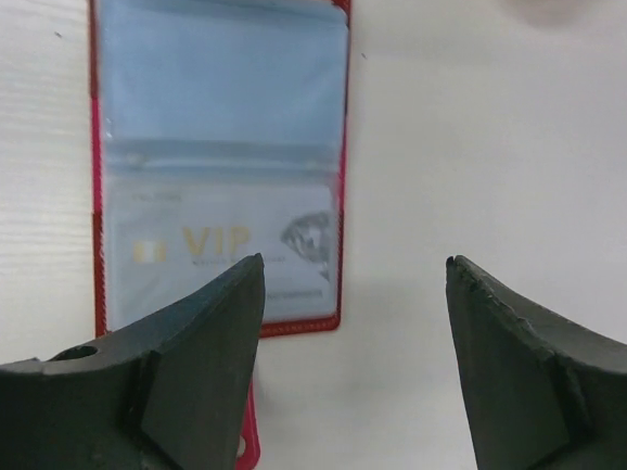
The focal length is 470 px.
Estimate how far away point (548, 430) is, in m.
0.070
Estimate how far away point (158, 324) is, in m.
0.090
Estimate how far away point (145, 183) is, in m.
0.183
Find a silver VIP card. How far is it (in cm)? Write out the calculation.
Location: (187, 226)
Opposite edges: (104, 255), (337, 244)
Size in the image = √((337 − 104)² + (255 − 244)²) = 233 px
Actual size ≈ 9.4 cm
Depth = focal length × actual size ÷ size in the image = 470 × 9.4 ÷ 233 = 19.0 cm
